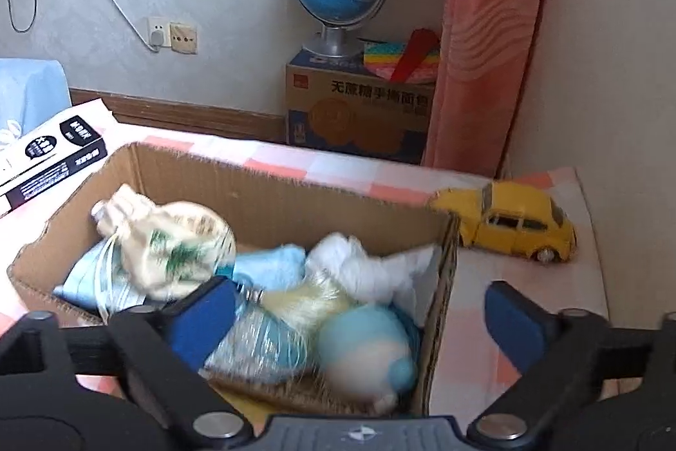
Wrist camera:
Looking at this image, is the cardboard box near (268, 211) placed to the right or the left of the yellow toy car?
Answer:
Left
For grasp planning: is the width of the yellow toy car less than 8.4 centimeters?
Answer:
Yes
